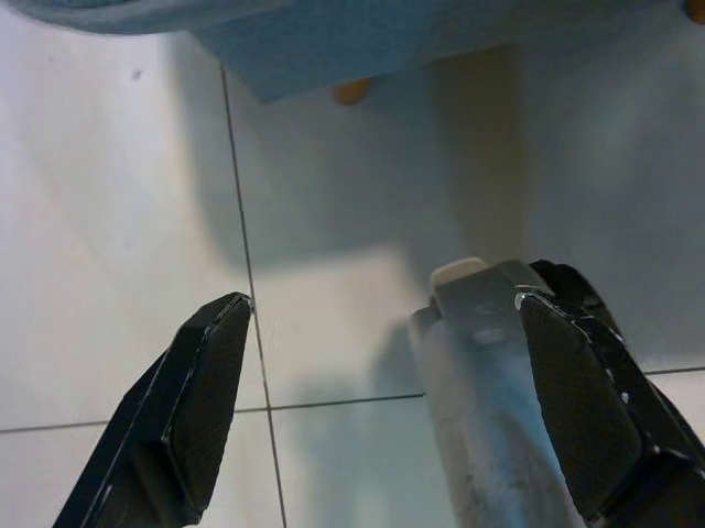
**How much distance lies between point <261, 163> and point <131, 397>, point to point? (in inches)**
~17.5 inches

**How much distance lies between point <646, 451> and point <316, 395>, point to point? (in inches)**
~17.7 inches

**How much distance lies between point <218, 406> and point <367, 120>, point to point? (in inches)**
~16.7 inches

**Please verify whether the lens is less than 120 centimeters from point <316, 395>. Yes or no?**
yes

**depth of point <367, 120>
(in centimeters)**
It's roughly 47.1 centimeters from the lens.

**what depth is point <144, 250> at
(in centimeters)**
Approximately 51.9 centimeters.

